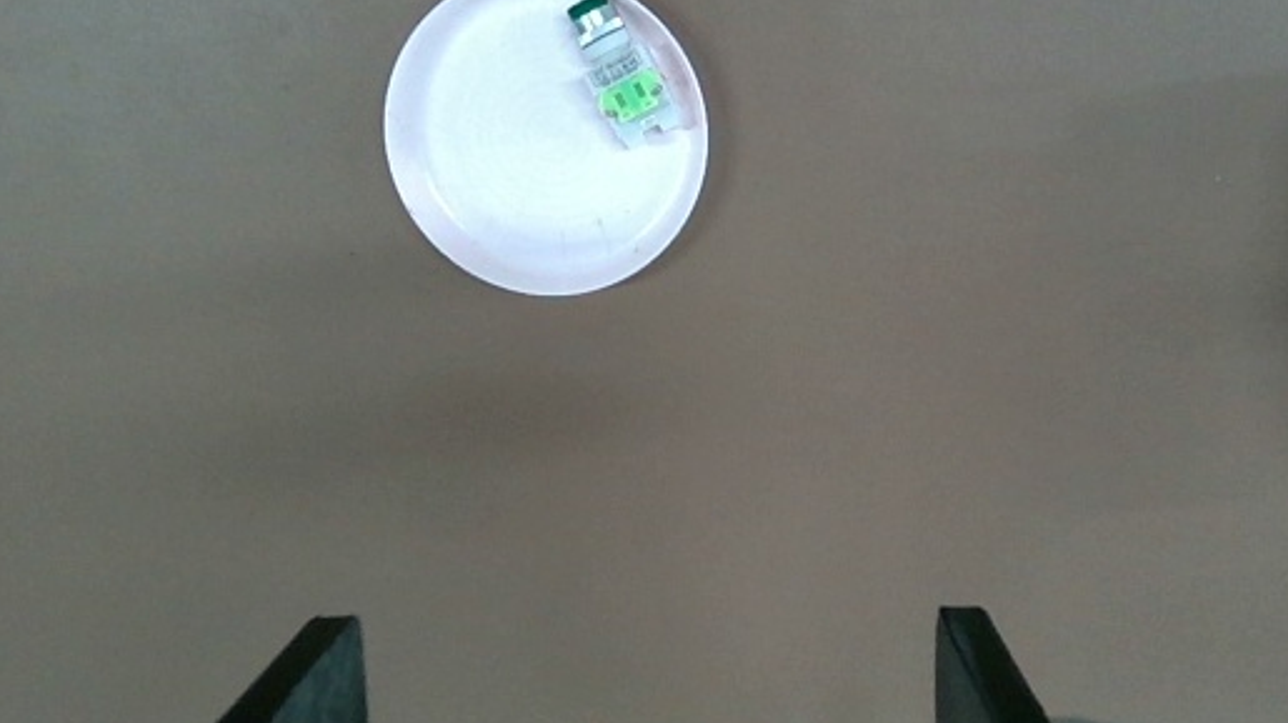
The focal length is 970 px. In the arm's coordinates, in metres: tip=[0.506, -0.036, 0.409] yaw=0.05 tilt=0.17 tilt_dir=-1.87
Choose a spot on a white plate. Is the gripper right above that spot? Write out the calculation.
White plate: pixel (518, 181)
Where the gripper would land: (743, 193)
Offset right in the picture ≈ -0.132 m
Offset up in the picture ≈ 0.010 m
Picture right, in the arm's axes = (cos(yaw), sin(yaw)) = (cos(0.05), sin(0.05)) = (0.999, 0.050)
Picture up, in the arm's axes = (-sin(yaw), cos(yaw)) = (-0.050, 0.999)
Move = offset right × picture right + offset up × picture up = -0.132 × (0.999, 0.050) + 0.010 × (-0.050, 0.999) = (-0.132, 0.003) m
New position = tip + move = (0.506, -0.036) + (-0.132, 0.003) = (0.374, -0.033) m
Distance to move = √((-0.132)² + 0.003²) = 0.132 m
Lined up (within 0.02 m)? 0.132 ≥ 0.02, so no
